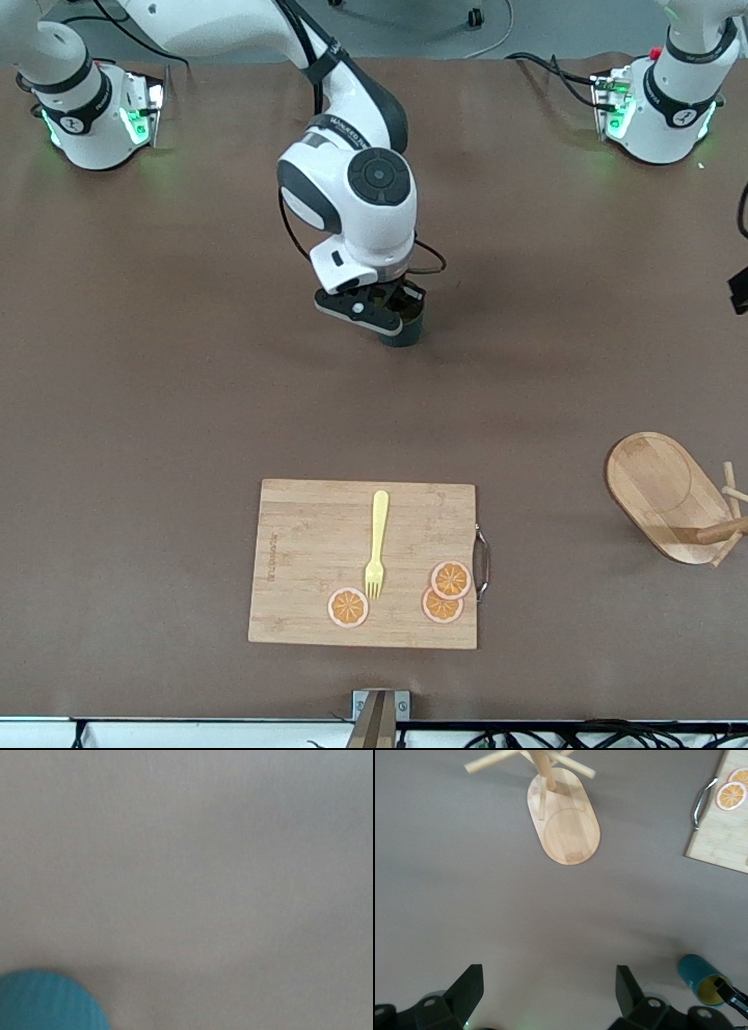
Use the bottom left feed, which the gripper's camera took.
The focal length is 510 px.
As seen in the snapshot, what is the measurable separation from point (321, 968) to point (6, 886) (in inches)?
5.83

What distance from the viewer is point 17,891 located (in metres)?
0.217

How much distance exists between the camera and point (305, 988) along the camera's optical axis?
0.244 metres

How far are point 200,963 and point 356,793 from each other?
0.102 metres

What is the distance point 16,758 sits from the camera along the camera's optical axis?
0.211 m

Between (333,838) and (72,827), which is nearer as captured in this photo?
(72,827)

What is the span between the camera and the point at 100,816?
21.9 centimetres

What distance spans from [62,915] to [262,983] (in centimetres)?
9.7

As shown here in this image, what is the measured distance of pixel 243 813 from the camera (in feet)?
0.758

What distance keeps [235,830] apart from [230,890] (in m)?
0.026

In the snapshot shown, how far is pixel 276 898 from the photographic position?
0.779ft

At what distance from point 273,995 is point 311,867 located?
61 millimetres

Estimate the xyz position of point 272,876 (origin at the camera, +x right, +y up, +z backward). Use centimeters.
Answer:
(3.8, 0.6, -23.6)

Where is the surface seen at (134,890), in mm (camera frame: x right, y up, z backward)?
(-23, 0, -226)

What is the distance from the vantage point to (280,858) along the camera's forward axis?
0.774 feet

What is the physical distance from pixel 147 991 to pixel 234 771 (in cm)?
10.5

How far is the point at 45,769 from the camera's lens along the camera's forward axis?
8.40 inches

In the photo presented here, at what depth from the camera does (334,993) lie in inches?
9.72

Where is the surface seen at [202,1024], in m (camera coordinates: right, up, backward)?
(0.007, -0.062, -0.238)
